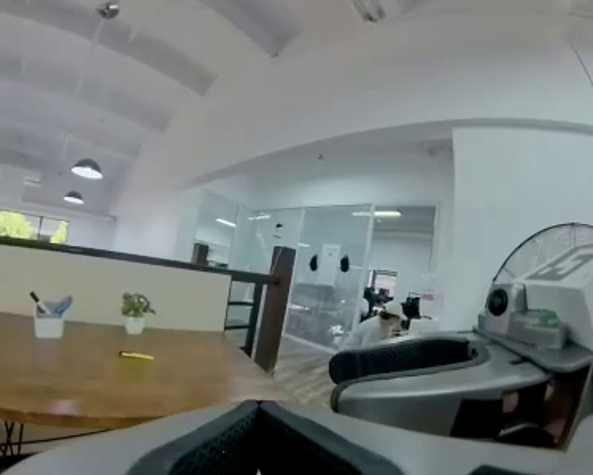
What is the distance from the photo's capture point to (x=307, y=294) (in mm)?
3892

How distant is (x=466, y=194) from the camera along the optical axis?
127.5 cm

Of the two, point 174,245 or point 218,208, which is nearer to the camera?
point 174,245

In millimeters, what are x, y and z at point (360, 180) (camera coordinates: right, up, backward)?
(985, 894, -3763)

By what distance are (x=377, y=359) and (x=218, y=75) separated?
13.391ft

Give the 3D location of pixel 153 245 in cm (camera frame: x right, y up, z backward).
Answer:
(-241.3, -6.8, -363.6)

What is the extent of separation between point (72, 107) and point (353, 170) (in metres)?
4.84

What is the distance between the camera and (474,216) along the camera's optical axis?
48.25 inches

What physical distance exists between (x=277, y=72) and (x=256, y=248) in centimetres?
295.2

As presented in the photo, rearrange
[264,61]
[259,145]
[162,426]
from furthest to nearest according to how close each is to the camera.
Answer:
[264,61] → [259,145] → [162,426]

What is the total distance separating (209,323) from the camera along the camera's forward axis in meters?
1.28

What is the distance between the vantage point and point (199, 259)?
108.32 inches

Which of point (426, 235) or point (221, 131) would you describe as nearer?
point (221, 131)

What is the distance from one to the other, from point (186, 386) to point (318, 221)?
374.6 centimetres

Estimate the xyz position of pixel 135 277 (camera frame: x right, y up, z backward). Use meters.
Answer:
(-0.744, -0.165, -0.950)

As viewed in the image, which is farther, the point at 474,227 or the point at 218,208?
the point at 218,208

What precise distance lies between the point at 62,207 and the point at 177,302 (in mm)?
5577

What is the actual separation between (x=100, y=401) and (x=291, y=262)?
177.7 centimetres

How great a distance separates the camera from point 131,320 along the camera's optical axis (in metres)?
0.67

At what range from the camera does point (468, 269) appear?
3.896 ft

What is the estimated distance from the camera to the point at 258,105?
99.90 inches

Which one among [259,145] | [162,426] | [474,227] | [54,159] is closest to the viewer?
[162,426]

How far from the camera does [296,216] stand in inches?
167.65
